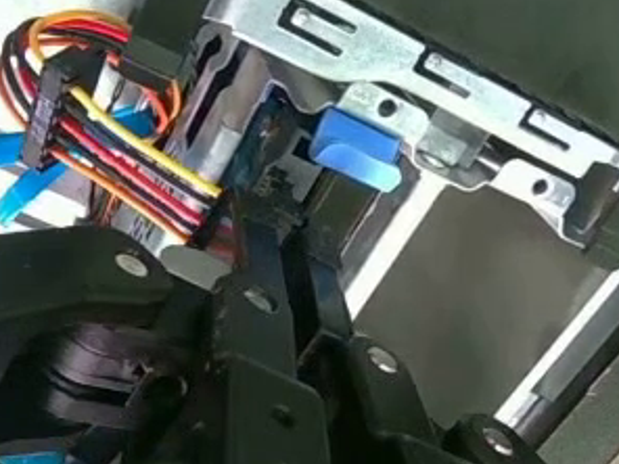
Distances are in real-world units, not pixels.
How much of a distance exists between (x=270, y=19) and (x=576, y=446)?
4.36 inches

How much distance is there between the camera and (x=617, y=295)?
6.76 inches

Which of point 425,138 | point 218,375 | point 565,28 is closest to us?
point 218,375

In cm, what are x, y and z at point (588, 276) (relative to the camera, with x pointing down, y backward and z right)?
(1.0, -17.8, 5.7)

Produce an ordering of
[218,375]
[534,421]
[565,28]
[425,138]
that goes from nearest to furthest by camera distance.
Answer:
[218,375] < [565,28] < [425,138] < [534,421]

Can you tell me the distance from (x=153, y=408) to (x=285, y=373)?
20mm

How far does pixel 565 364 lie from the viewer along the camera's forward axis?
6.95 inches

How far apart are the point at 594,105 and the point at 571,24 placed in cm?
1.5

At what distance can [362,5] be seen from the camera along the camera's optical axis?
13.2cm

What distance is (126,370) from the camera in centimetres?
10.8

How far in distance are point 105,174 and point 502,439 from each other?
8.5cm

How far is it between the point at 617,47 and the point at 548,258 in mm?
71

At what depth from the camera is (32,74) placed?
0.514 feet

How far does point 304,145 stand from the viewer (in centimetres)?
16.0

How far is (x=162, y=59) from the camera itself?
131mm

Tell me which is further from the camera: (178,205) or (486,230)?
(486,230)

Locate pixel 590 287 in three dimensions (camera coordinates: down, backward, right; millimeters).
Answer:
(12, -175, 56)

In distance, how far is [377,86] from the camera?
15.0cm

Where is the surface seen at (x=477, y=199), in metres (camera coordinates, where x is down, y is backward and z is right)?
(-0.009, -0.258, 0.050)

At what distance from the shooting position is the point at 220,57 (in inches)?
7.68

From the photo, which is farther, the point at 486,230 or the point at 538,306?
the point at 486,230

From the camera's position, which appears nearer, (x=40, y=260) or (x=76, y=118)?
(x=40, y=260)

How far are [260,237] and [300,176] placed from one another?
0.028 meters
